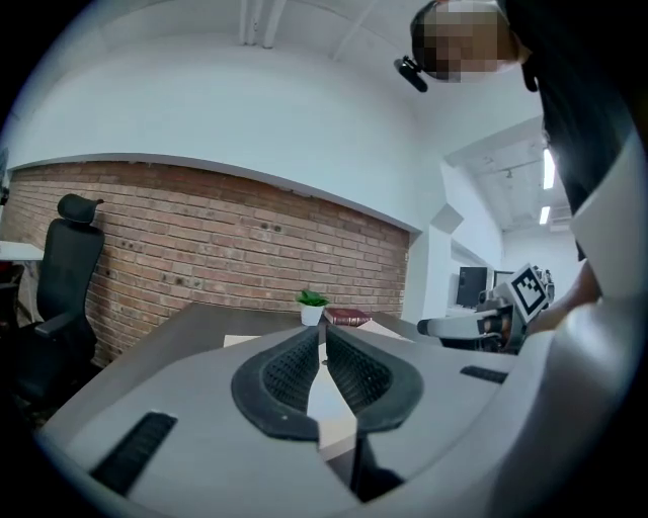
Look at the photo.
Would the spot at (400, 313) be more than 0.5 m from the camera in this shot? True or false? true
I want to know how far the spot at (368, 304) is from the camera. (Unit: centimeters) 103.6
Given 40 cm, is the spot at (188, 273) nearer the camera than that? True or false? false
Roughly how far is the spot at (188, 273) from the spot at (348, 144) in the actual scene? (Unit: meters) 1.191
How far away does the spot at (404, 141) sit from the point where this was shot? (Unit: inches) 44.5
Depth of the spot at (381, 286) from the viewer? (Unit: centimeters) 109.2
